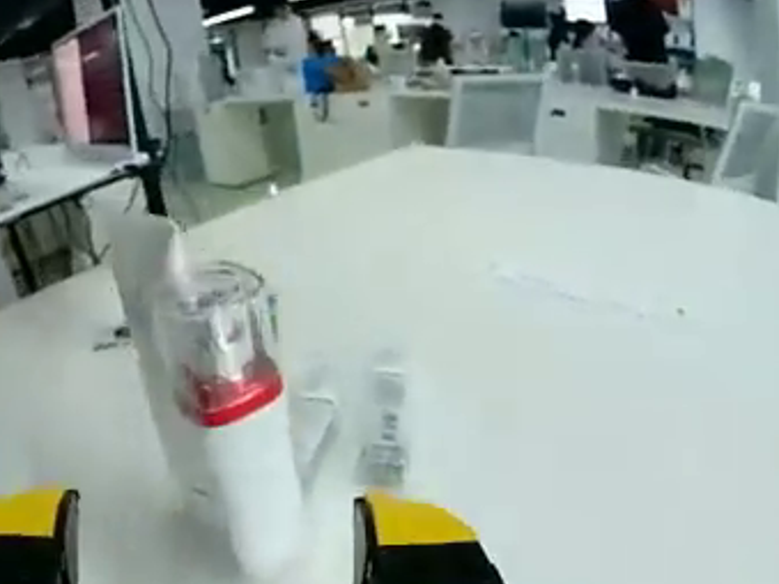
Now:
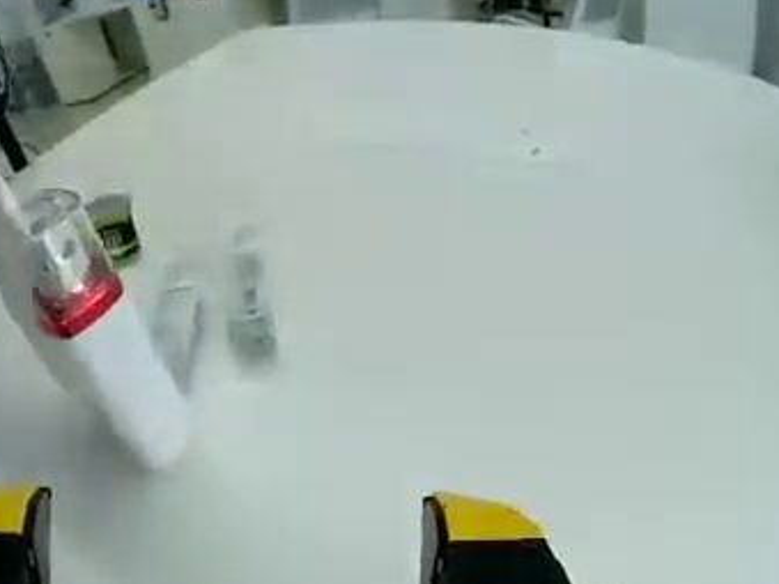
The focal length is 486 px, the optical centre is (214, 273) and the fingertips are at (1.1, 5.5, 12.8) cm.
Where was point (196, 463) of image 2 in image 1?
[294, 577]
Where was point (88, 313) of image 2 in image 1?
[239, 407]
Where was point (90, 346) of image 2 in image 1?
[225, 437]
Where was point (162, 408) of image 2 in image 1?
[278, 515]
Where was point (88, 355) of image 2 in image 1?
[218, 445]
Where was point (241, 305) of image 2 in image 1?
[379, 429]
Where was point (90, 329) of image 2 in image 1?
[236, 424]
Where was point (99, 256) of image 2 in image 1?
[264, 349]
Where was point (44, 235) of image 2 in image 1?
[213, 313]
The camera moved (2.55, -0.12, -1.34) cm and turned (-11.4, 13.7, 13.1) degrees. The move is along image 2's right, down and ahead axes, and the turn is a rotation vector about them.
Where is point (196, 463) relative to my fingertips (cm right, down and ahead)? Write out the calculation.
Match in image 1: (294, 577)
Lens distortion: too large to triangulate
Depth by eye ≈ 26.4 cm
Right of the camera ≈ -1.0 cm
Down from the camera ≈ 10.9 cm
From the fingertips = (right, down, depth) − fingertips = (-1.0, 10.9, 26.4) − (1.1, 5.5, 12.8) = (-2.1, 5.4, 13.6) cm
Between the fingers? no
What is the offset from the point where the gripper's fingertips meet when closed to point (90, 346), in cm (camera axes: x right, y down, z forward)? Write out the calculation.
Match in image 1: (225, 437)
Lens distortion: too large to triangulate
Depth by eye ≈ 19.8 cm
Right of the camera ≈ -5.2 cm
Down from the camera ≈ 3.1 cm
From the fingertips = (right, down, depth) − fingertips = (-5.2, 3.1, 19.8) − (1.1, 5.5, 12.8) = (-6.3, -2.4, 7.0) cm
Between the fingers? no
